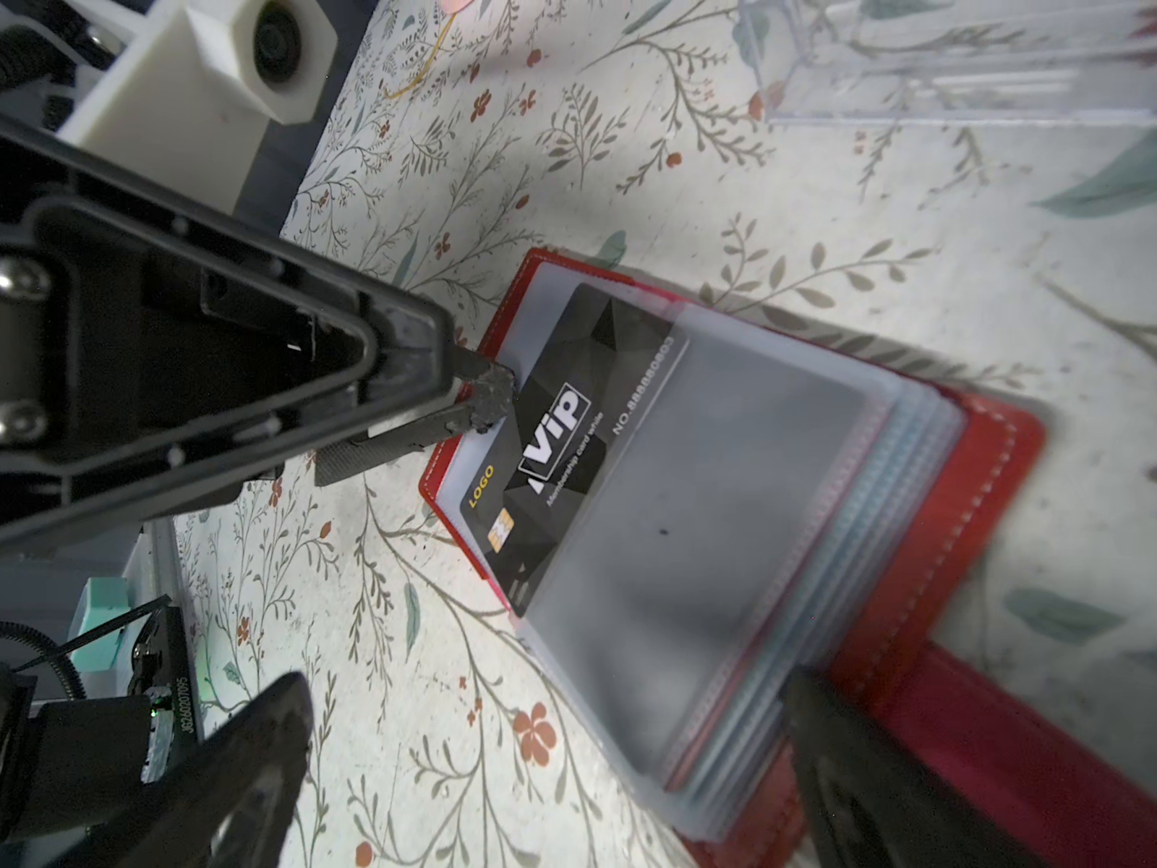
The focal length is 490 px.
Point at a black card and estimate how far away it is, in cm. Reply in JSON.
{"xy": [609, 354], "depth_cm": 13.1}
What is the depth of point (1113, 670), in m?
0.075
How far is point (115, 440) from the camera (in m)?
0.084
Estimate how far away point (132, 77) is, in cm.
10.8
